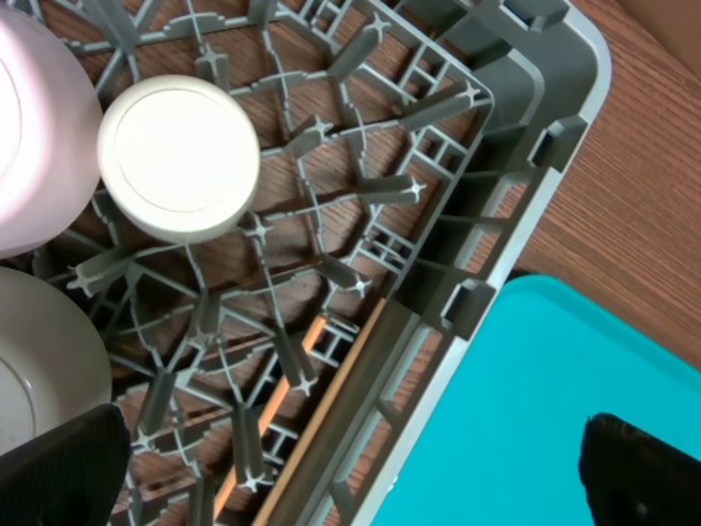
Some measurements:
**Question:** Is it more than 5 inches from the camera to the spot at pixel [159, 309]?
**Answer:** yes

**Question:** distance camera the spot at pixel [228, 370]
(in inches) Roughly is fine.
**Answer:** approximately 11 inches

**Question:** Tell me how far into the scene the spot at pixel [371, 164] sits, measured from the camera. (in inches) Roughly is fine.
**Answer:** approximately 12 inches

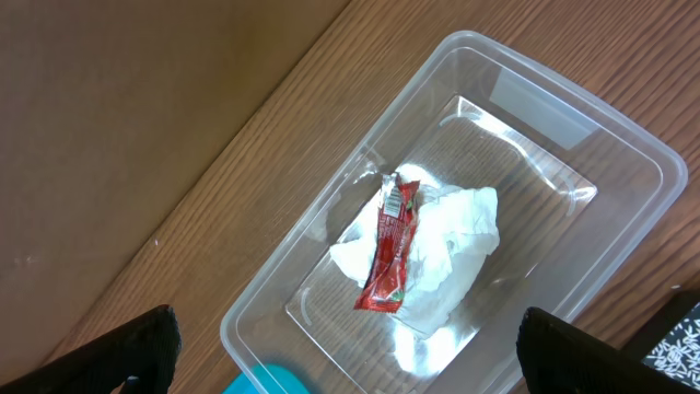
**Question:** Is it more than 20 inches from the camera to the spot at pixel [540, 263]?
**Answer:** no

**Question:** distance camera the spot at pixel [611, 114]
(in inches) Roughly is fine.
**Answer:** approximately 9 inches

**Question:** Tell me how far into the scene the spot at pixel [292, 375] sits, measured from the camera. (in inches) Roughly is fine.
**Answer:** approximately 14 inches

